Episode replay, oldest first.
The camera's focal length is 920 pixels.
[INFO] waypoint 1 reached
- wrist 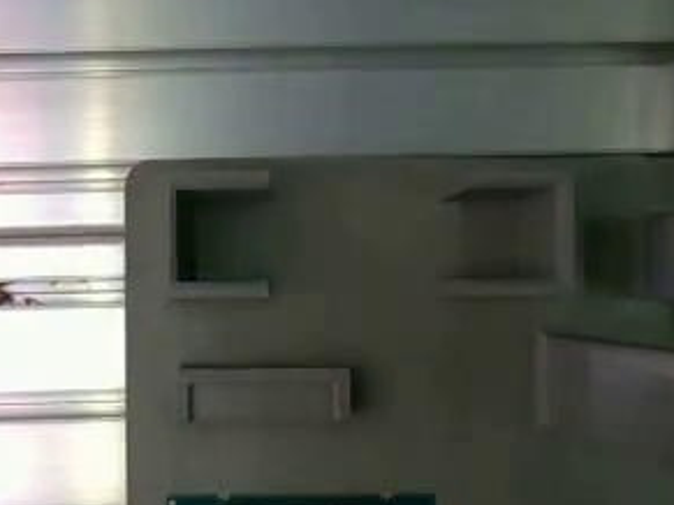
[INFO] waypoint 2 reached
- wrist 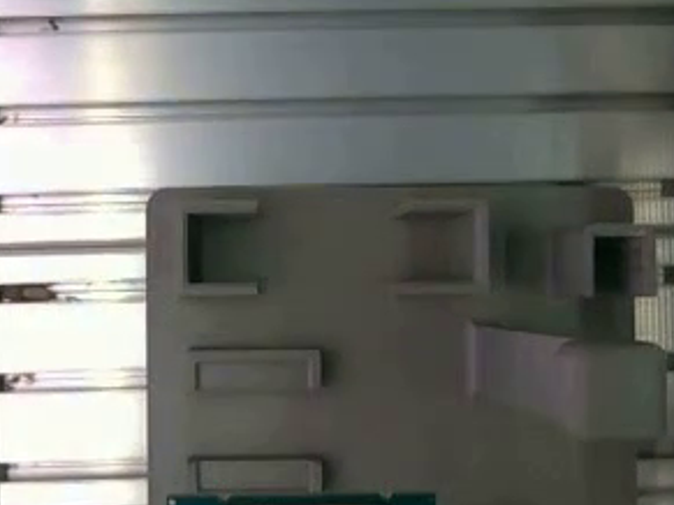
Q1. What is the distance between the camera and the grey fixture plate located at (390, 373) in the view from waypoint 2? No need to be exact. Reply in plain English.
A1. The z-distance from the camera to the grey fixture plate located at (390, 373) in the view from waypoint 2 is 16 in.

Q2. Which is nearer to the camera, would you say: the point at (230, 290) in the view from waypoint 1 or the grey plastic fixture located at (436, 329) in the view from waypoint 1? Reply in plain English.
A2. The nearer to the camera, of the point at (230, 290) in the view from waypoint 1 and the grey plastic fixture located at (436, 329) in the view from waypoint 1, is the point at (230, 290) in the view from waypoint 1.

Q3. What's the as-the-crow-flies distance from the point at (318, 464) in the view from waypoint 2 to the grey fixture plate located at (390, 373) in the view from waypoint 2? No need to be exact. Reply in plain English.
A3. distance from the point at (318, 464) in the view from waypoint 2 to the grey fixture plate located at (390, 373) in the view from waypoint 2 is roughly 2 in

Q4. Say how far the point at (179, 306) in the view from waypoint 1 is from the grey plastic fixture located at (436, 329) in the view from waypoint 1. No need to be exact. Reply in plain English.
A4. The direct distance between the point at (179, 306) in the view from waypoint 1 and the grey plastic fixture located at (436, 329) in the view from waypoint 1 works out to 3 in.

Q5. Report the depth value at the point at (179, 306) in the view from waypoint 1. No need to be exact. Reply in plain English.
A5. Looking through the camera, the point at (179, 306) in the view from waypoint 1 is about 12 in away.

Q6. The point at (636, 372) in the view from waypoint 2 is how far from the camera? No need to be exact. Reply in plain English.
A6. The estimated depth of the point at (636, 372) in the view from waypoint 2 from the camera is 11 in.

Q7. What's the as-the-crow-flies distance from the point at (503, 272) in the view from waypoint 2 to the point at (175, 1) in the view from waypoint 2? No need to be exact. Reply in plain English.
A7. distance from the point at (503, 272) in the view from waypoint 2 to the point at (175, 1) in the view from waypoint 2 is roughly 7 in

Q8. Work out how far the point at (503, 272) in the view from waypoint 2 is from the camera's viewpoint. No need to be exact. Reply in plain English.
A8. The point at (503, 272) in the view from waypoint 2 has a depth from the camera of 16 in.

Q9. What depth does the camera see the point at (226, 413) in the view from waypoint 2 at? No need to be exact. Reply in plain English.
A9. The distance from the camera to the point at (226, 413) in the view from waypoint 2 is 16 in.

